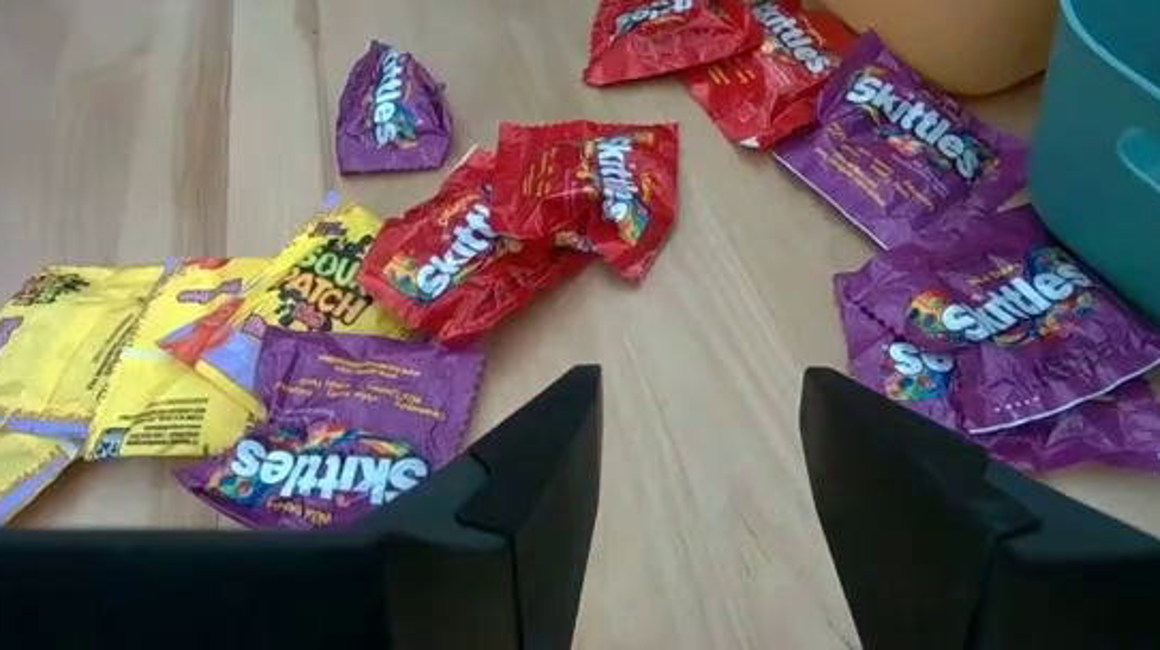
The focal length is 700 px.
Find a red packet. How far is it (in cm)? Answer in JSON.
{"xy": [677, 22], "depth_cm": 30.3}
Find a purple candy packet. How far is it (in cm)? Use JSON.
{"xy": [369, 396], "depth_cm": 21.6}
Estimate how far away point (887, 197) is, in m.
0.245
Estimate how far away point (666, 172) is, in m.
0.270
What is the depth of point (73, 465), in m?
0.228
